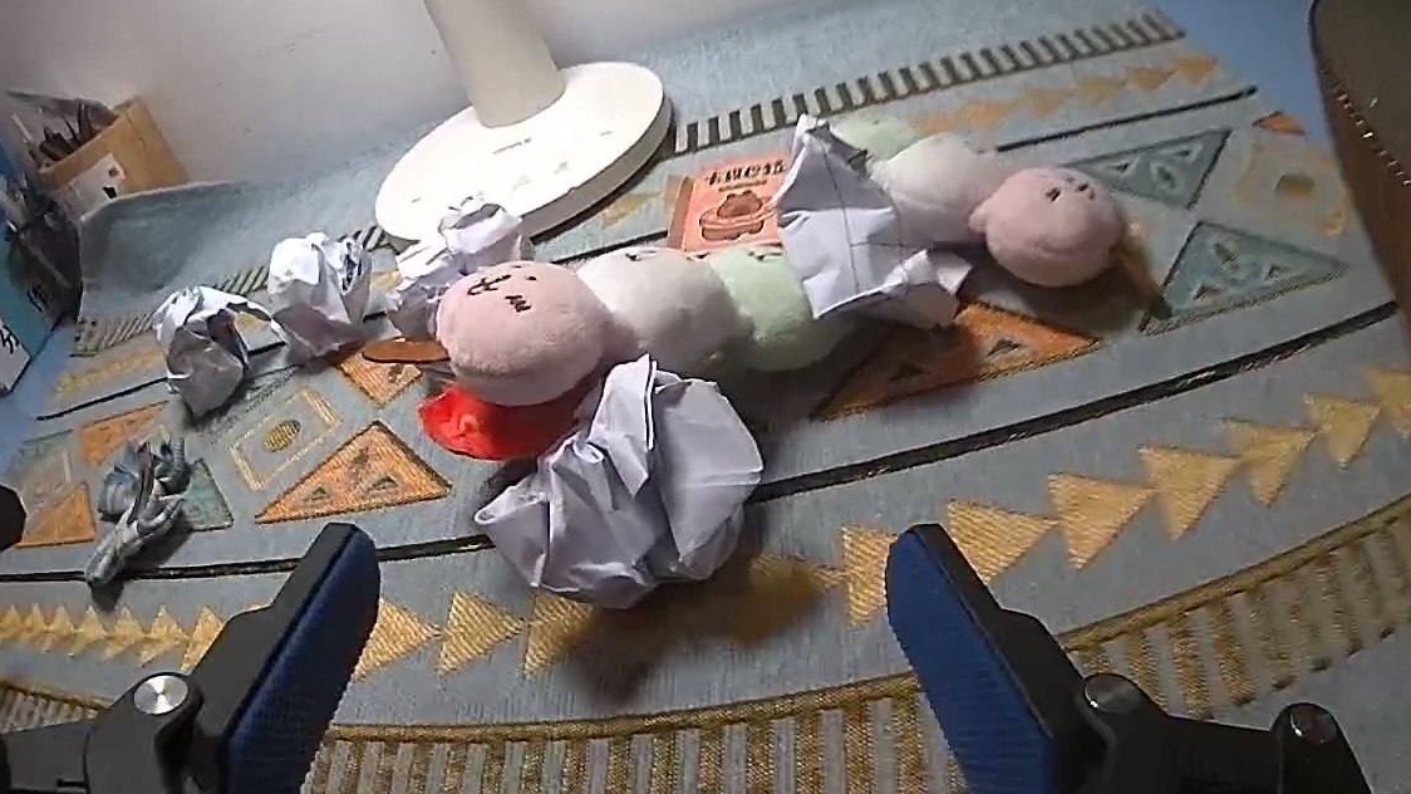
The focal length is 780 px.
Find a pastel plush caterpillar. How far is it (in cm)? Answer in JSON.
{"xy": [742, 292], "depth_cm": 20.0}
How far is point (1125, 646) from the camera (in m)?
0.126
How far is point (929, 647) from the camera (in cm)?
9.5
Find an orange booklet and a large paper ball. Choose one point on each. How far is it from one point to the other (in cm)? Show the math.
Orange booklet: pixel (736, 197), depth ~ 25.8 cm
Large paper ball: pixel (635, 486), depth ~ 15.5 cm
Difference across the image ~ 8.4 cm
Depth difference = 25.8 - 15.5 = 10.3 cm
Total distance = sqrt(difference across the image**2 + depth difference**2) = sqrt(8.4**2 + 10.3**2) = 13.3 cm
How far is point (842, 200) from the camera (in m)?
0.192
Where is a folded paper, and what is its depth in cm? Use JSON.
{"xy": [849, 229], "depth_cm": 18.9}
